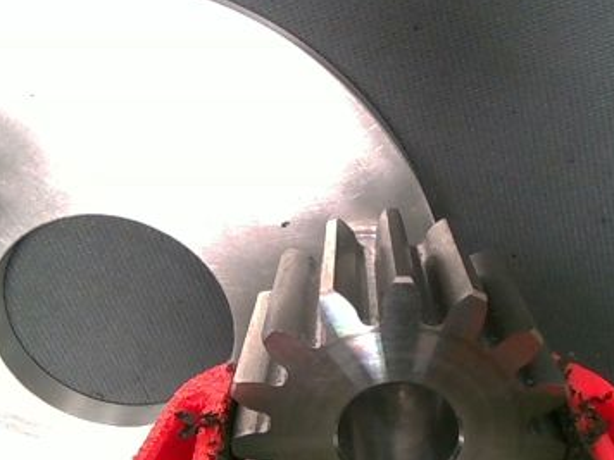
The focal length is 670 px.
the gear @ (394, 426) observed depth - 0.09 metres
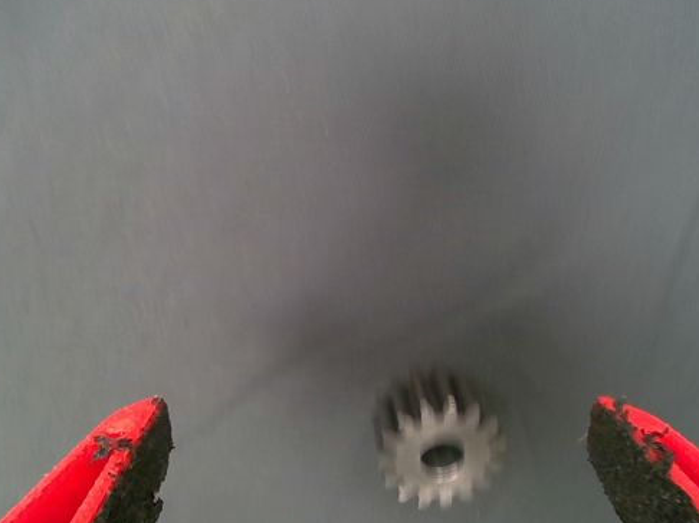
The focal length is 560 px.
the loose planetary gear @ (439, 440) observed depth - 0.18 metres
